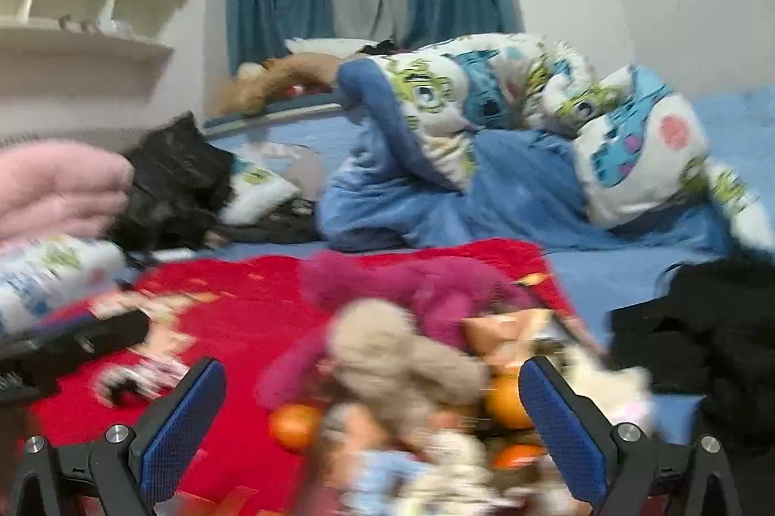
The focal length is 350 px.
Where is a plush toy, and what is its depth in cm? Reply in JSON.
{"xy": [400, 372], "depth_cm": 19.5}
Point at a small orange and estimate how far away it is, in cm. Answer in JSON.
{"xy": [293, 422], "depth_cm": 23.3}
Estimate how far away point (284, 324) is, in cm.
46.3
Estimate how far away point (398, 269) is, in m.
0.262
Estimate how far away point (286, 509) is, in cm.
16.7
